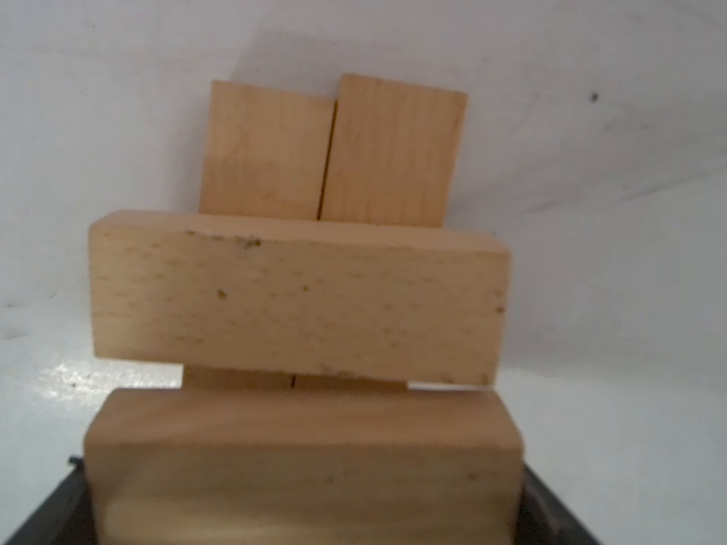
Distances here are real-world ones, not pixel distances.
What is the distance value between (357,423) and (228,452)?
0.072 feet

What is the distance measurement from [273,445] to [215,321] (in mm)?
22

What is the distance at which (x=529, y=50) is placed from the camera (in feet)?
0.338

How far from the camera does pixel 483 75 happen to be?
104mm

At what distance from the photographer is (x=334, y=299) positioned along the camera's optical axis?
0.278 ft

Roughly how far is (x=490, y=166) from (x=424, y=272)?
0.038 meters

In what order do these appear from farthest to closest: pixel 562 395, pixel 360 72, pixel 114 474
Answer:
1. pixel 562 395
2. pixel 360 72
3. pixel 114 474

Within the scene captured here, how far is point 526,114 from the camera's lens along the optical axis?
0.351 feet

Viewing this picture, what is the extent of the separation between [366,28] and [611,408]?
4.08 inches

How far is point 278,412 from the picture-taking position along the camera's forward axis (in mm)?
85

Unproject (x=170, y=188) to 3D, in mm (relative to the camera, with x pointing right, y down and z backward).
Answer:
(-45, -19, -106)

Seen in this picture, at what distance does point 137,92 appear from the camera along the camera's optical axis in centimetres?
9.9

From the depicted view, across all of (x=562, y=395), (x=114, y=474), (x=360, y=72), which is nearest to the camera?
(x=114, y=474)

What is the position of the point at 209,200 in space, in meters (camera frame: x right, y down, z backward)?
(-0.031, -0.014, -0.093)

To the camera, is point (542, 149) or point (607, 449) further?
point (607, 449)

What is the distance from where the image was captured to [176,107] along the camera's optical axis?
100 mm

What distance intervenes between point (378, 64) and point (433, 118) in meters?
0.020

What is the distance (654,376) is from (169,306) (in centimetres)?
11.4

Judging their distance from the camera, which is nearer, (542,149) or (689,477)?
(542,149)

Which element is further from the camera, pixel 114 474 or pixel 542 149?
pixel 542 149

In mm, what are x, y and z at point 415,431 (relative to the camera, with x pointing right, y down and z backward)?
(8, 24, -85)

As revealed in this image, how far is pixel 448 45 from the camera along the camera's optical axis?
0.332 feet

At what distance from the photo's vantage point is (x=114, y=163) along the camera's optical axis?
103 mm
